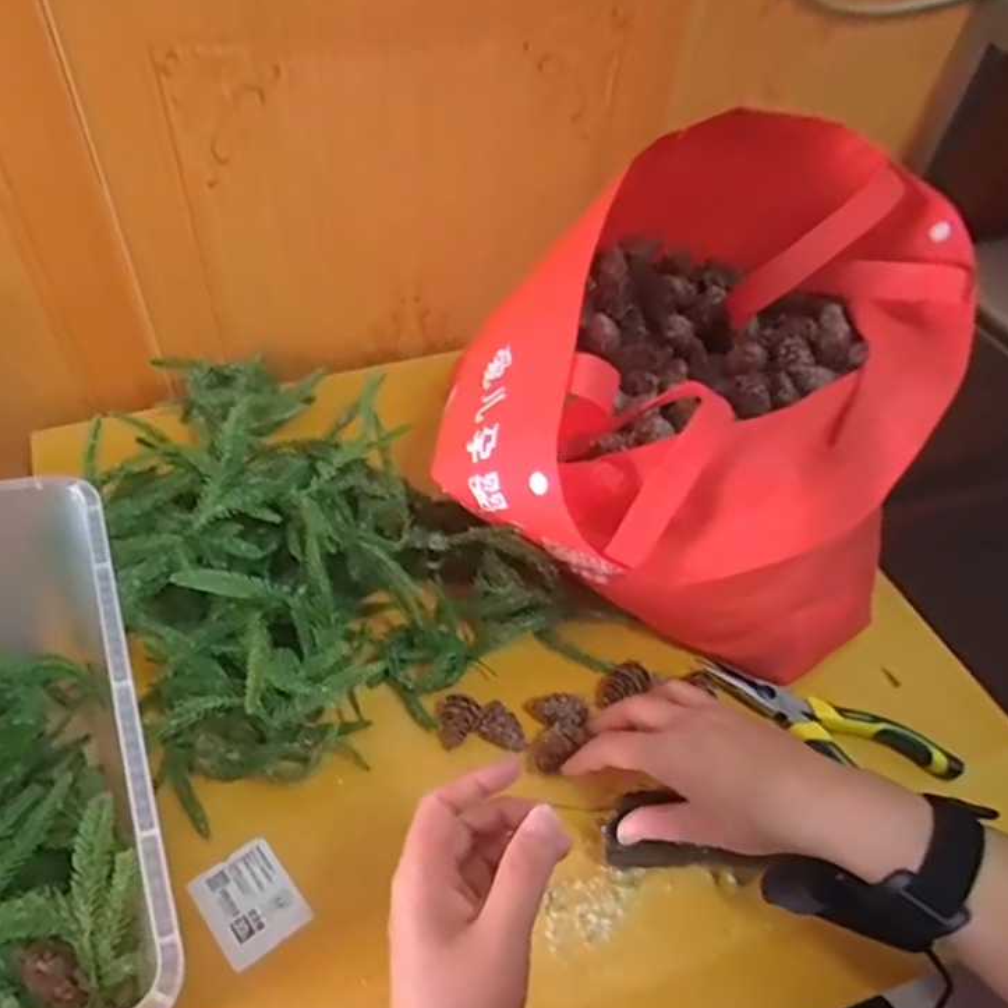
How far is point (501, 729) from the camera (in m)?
0.476
